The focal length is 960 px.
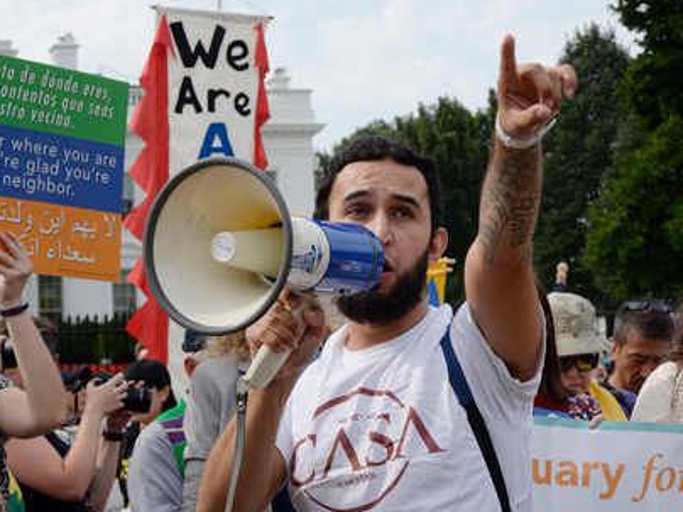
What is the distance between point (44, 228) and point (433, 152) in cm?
3858

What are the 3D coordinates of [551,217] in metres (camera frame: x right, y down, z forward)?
(8.85, -1.63, 40.22)

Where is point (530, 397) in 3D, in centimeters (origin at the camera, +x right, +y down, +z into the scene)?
(40, 30, 204)

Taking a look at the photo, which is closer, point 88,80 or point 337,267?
point 337,267

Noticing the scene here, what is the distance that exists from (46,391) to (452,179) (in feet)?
130

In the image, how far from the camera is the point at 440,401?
205 cm

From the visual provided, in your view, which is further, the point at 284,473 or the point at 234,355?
the point at 234,355

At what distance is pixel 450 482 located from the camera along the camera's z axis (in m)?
1.99

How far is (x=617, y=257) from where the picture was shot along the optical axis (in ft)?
77.7

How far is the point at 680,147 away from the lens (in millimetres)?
22781

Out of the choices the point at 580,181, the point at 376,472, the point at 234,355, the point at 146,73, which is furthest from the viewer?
the point at 580,181

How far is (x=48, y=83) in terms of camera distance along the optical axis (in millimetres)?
4438

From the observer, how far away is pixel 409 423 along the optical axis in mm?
2039

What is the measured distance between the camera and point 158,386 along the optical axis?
5.75m

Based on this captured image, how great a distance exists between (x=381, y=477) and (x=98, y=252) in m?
2.75

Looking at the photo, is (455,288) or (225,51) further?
(455,288)

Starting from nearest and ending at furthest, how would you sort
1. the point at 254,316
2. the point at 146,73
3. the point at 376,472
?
the point at 254,316
the point at 376,472
the point at 146,73

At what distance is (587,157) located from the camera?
3991 centimetres

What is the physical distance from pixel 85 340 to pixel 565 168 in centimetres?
2511

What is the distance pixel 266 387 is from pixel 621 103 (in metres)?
40.4

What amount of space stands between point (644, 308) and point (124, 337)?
53.1 ft

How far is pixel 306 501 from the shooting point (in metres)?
2.12

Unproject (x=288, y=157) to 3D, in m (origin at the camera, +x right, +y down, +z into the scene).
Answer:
(-1.97, -3.63, 35.51)
